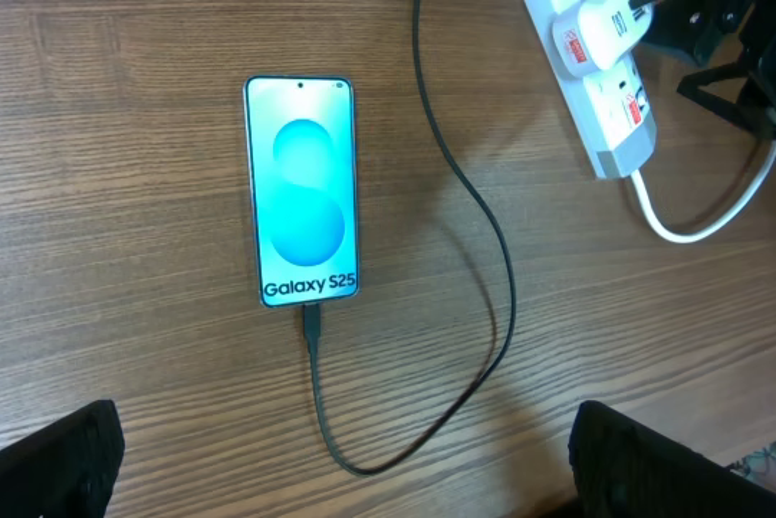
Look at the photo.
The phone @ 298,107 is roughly 69 mm across.
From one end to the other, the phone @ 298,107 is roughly 144 mm.
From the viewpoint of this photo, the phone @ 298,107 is 293 mm away.
